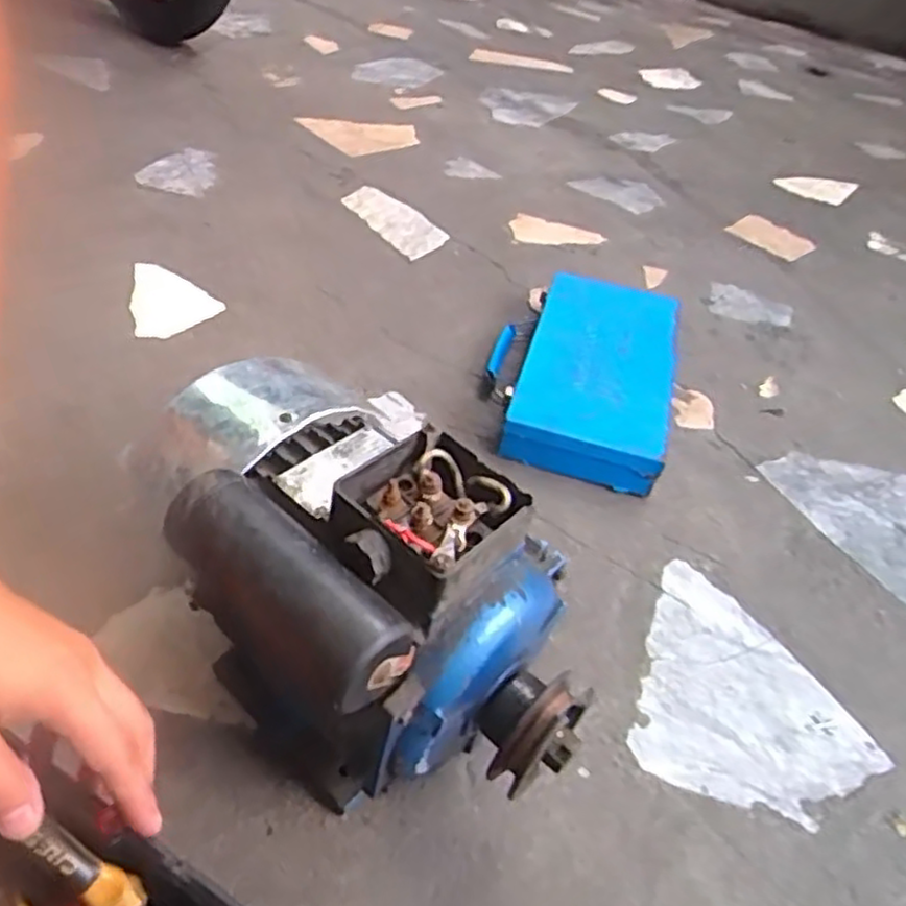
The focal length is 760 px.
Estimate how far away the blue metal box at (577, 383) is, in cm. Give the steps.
Edges: (618, 284), (573, 478)
Real size ≈ 21.4 cm
Size in pixels = √((618 − 573)² + (478 − 284)²) = 199 px
Depth = focal length × real size ÷ size in pixels = 760 × 21.4 ÷ 199 = 81.7 cm
